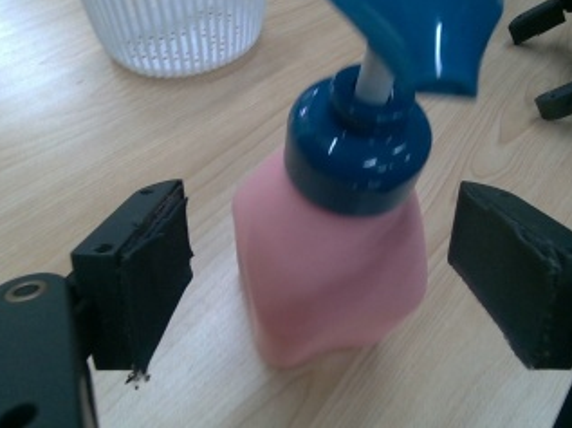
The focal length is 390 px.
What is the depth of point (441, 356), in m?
0.197
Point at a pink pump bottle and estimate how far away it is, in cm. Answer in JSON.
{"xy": [331, 279], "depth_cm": 13.2}
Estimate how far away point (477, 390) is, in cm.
19.0
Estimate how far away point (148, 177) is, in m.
0.242
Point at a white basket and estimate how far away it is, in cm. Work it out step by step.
Position in the image: (172, 35)
Edge pixels: (98, 36), (257, 36)
Size in the image = 257 - 98 = 159 px
Real size ~ 11.2 cm
Distance = focal length * real size / size in the image = 390 * 11.2 / 159 = 27.5 cm
